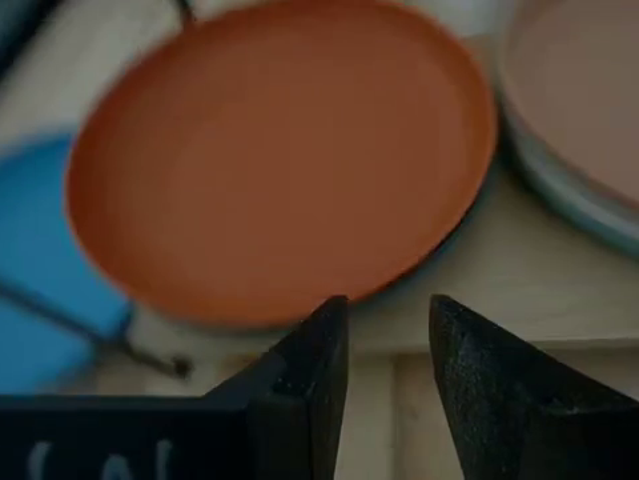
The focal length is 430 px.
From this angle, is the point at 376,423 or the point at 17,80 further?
the point at 17,80

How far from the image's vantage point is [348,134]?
0.730 feet

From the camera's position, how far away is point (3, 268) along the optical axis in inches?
11.60

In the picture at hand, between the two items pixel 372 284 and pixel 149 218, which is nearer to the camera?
pixel 372 284

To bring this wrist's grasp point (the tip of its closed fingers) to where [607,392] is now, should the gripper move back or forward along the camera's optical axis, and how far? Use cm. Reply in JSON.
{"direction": "back", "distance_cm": 5.1}

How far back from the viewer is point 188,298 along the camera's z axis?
0.611ft

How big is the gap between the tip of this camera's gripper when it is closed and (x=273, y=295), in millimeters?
86

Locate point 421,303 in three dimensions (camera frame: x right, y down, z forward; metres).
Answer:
(0.044, 0.027, 0.184)

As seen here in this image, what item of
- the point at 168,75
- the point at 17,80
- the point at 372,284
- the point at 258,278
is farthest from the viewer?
the point at 17,80

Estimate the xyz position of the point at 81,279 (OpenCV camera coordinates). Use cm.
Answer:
(-14.6, 2.4, 27.8)

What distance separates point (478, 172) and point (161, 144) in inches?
6.39

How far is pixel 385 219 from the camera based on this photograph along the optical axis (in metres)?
0.192

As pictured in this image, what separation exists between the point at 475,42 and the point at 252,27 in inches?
5.45

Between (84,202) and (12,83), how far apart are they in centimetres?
28.7

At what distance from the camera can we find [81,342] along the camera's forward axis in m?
0.254

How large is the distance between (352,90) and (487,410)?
7.81 inches

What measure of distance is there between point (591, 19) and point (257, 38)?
19.0 cm

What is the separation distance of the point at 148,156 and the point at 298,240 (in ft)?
0.315

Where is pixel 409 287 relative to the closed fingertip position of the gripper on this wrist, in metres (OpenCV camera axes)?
(0.020, 0.001, 0.081)

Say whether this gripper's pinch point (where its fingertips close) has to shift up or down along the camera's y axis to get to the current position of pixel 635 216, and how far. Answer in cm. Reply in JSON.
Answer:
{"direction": "up", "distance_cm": 2.9}

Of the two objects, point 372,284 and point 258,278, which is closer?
point 372,284

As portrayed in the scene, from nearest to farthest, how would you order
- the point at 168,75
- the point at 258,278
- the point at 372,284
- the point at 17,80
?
the point at 372,284, the point at 258,278, the point at 168,75, the point at 17,80

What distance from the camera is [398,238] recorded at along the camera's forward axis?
184mm

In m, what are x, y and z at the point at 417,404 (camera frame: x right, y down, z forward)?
(0.047, 0.078, 0.201)

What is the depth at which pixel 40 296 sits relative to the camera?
10.91 inches

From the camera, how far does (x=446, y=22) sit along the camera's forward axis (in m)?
0.336

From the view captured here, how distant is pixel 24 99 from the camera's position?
0.386 meters
